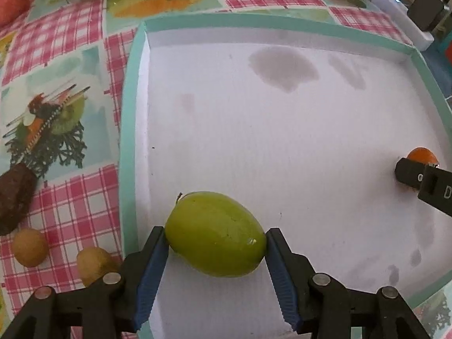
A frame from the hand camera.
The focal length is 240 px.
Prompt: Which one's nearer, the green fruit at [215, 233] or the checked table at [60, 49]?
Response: green fruit

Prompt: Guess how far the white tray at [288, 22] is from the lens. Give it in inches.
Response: 6.7

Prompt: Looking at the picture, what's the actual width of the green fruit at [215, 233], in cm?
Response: 4.7

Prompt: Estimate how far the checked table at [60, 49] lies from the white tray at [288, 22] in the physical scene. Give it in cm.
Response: 21.1

